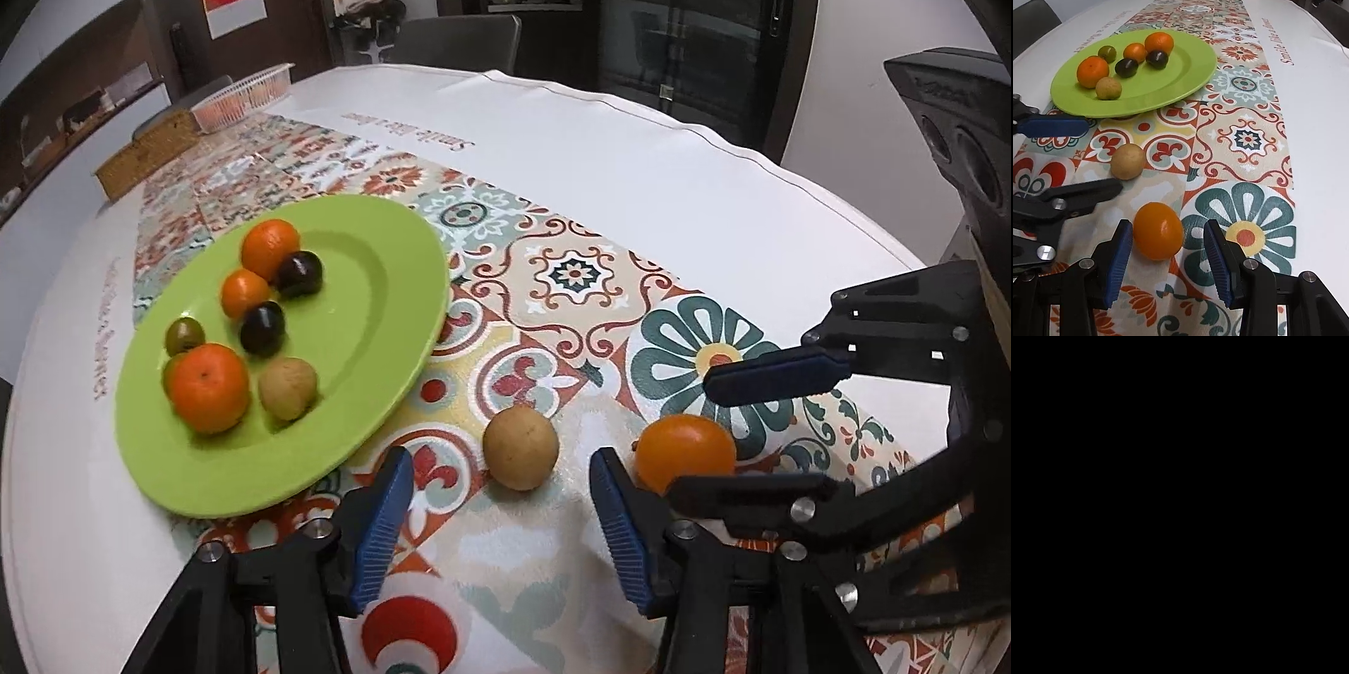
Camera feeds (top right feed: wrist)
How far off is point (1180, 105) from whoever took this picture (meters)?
0.211
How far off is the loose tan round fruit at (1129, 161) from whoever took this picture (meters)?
0.149
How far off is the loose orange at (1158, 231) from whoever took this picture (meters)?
0.118
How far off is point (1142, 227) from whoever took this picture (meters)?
0.121
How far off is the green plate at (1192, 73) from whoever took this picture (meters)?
0.220
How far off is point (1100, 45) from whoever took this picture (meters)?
0.276
